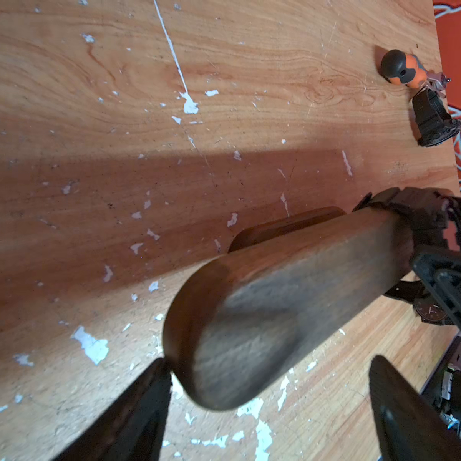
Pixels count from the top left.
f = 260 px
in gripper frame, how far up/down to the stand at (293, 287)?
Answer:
0.024 m up
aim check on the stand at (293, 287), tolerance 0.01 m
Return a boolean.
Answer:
False
